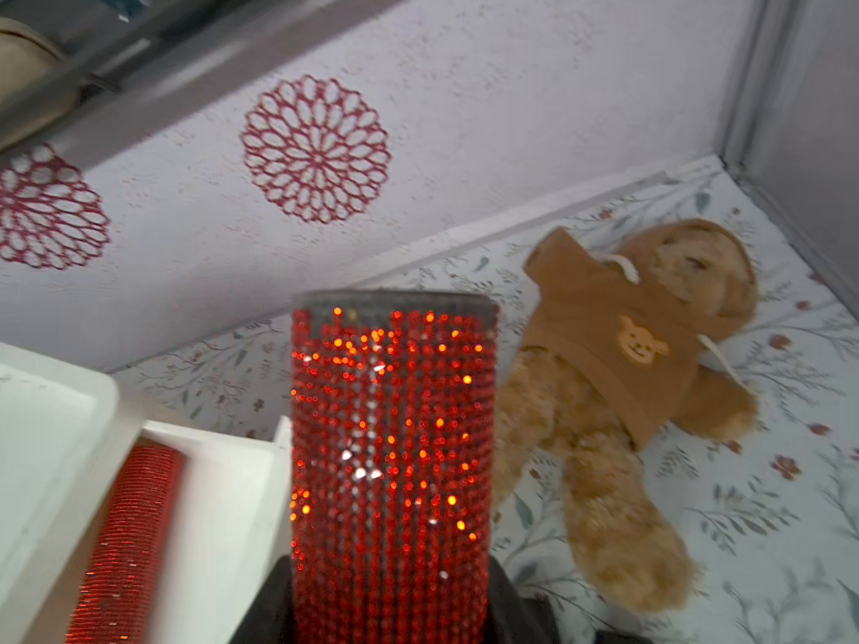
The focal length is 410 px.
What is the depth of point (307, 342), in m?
0.07
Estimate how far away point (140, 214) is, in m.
0.53
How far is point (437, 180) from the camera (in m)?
0.52
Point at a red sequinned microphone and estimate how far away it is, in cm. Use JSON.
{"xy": [393, 354], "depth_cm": 6.6}
